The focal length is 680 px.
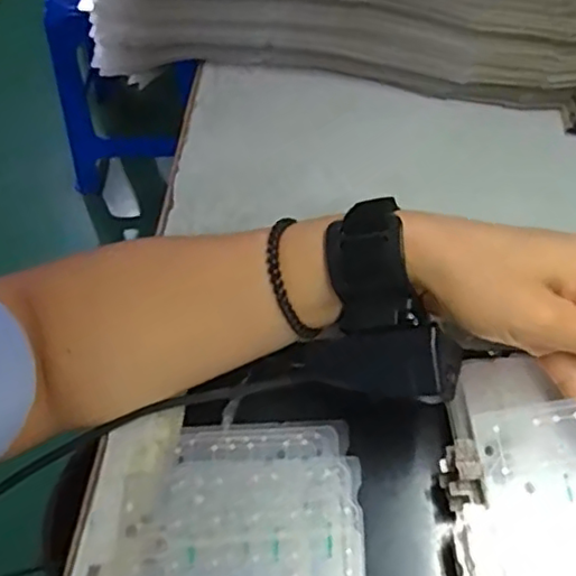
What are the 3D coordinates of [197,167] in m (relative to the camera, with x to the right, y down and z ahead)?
(-0.062, -0.084, 0.474)

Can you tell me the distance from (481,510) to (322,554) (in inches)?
3.05

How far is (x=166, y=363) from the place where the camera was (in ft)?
1.132

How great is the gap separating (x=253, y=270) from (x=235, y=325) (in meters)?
0.029

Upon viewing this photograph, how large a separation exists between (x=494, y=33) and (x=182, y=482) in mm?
338

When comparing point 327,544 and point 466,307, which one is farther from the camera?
point 327,544

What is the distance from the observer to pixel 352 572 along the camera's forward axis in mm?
330

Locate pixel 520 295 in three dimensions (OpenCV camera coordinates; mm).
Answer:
(98, 3, 280)

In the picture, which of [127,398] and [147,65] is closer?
[127,398]

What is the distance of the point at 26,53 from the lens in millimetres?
1837

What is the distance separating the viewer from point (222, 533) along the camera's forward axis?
13.48 inches

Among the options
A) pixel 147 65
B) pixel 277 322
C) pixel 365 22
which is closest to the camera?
pixel 277 322

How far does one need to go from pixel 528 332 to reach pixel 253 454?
15.5 cm

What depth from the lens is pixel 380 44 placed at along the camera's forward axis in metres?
0.473

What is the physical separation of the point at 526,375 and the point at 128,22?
14.92 inches

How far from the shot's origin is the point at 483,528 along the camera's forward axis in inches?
12.06

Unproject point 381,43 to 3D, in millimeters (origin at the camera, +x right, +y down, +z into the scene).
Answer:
(67, -176, 471)

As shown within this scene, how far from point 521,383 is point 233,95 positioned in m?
0.302

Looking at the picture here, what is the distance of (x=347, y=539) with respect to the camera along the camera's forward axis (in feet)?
1.108

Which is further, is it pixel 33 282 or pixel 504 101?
pixel 504 101

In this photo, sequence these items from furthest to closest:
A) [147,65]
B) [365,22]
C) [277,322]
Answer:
[147,65]
[365,22]
[277,322]

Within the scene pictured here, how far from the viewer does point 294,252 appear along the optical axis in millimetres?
323

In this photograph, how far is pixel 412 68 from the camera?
0.480 metres
